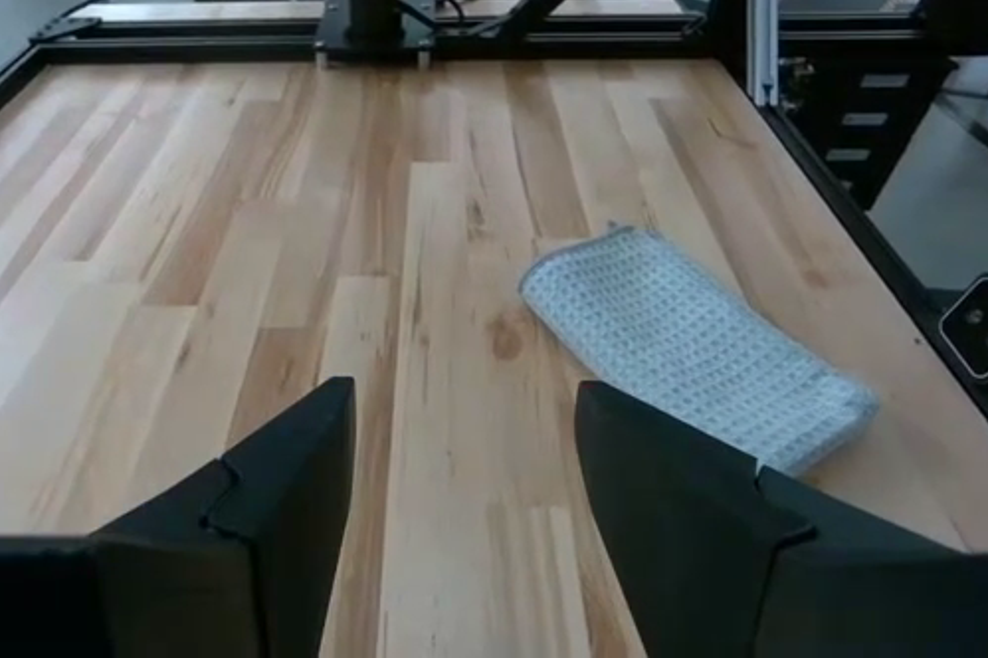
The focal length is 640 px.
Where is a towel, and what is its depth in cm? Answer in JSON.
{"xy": [691, 341], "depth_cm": 37.0}
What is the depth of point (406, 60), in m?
0.708
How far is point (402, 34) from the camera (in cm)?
70.2
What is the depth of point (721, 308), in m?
0.377
